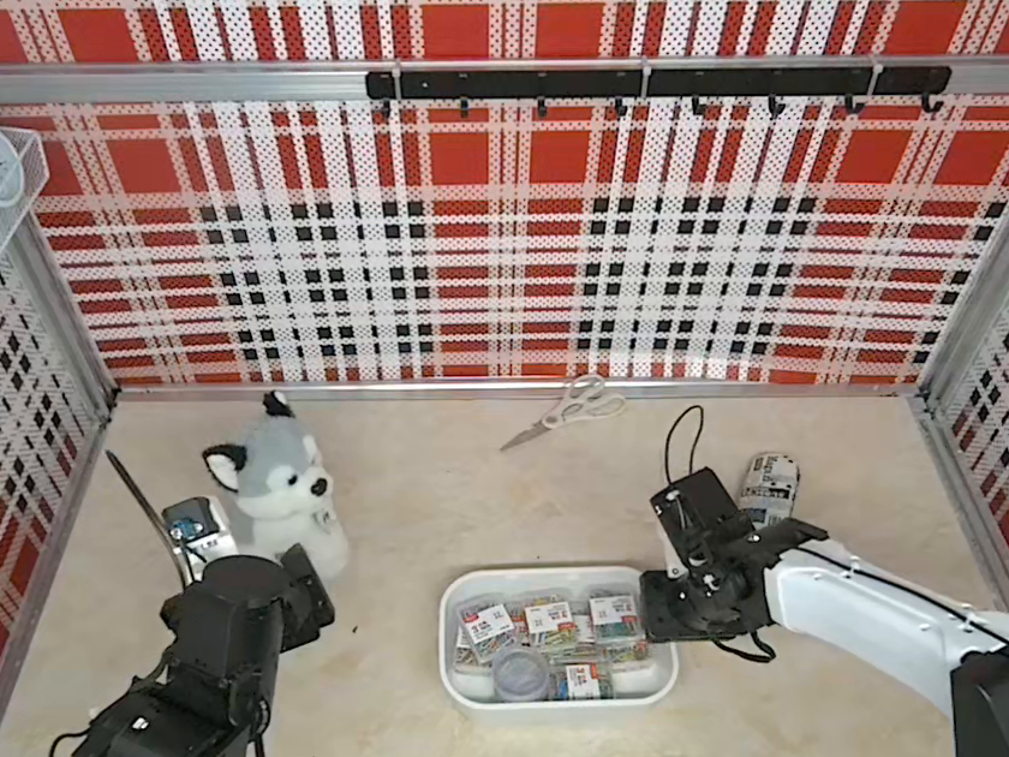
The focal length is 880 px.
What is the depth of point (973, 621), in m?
0.530
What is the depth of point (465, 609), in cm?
95.9
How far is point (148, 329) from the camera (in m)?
1.200
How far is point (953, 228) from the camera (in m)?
1.089
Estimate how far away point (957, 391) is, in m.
1.232
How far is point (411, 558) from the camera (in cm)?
105.6
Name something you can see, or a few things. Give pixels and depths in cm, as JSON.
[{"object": "white handled scissors", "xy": [585, 395], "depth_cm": 122.6}, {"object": "black hook rail", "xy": [615, 84], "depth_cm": 90.4}]
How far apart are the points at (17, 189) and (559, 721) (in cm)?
76.7
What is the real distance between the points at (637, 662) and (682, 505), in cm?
26.2
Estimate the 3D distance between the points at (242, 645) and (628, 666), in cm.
49.9
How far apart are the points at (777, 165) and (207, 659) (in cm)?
84.5
